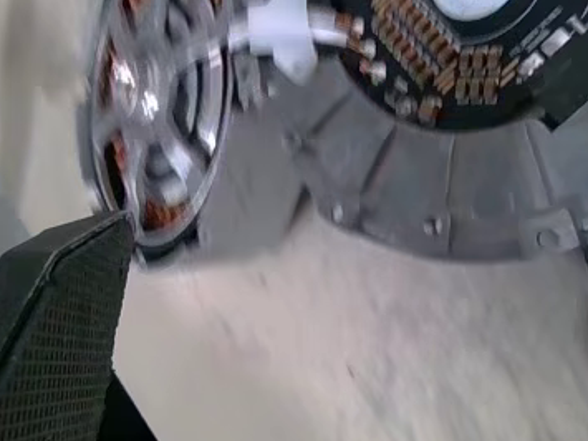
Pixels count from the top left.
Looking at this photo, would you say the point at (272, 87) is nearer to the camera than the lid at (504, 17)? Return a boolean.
false

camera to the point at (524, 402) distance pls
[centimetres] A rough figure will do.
12

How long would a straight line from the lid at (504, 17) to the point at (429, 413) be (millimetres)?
81

